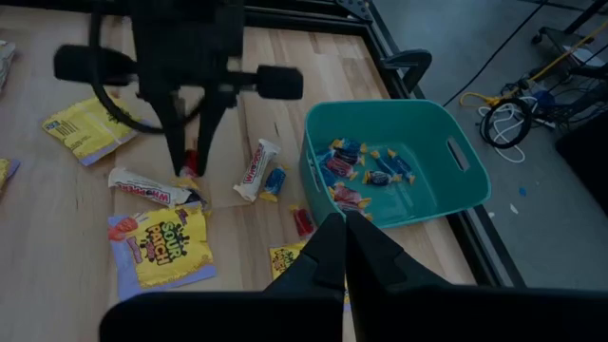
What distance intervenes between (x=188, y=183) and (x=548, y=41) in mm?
3540

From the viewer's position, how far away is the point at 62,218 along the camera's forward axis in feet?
0.93

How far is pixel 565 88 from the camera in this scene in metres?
2.35

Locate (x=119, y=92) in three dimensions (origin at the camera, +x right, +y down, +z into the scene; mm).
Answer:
(-225, -96, 368)

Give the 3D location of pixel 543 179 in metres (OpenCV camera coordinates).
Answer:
(1.397, 0.036, 1.810)

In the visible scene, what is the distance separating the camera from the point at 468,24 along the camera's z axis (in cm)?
257.7

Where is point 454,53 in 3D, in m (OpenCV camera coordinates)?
(1.085, -0.877, 2.264)

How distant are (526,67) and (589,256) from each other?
5.097ft

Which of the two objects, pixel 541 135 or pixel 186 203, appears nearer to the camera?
pixel 186 203

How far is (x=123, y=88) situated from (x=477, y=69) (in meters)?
2.46

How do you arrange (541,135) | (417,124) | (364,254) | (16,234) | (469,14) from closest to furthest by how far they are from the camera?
1. (364,254)
2. (16,234)
3. (417,124)
4. (541,135)
5. (469,14)

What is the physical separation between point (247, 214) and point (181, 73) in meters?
0.17

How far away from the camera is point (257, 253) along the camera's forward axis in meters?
0.32

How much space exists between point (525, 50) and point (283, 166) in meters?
3.07

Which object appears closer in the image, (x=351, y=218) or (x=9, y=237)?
(x=351, y=218)

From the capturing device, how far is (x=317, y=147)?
396mm

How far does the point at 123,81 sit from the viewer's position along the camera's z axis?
0.26 meters

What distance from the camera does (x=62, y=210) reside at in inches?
11.30

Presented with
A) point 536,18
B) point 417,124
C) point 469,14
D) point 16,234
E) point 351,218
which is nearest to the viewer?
point 351,218

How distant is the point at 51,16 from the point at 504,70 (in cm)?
272.8

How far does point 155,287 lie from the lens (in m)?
0.28

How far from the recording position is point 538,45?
2.71m

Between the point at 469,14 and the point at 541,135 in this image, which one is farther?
the point at 469,14
